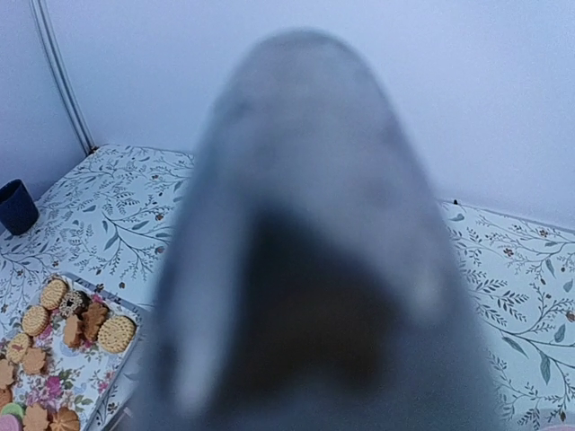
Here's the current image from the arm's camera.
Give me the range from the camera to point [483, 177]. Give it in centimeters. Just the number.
39.8
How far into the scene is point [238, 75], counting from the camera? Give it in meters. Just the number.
0.448
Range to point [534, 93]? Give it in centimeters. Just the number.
28.8
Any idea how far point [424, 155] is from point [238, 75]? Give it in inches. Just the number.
12.3
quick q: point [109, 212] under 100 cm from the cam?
Yep.
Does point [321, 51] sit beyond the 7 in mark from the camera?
Yep.
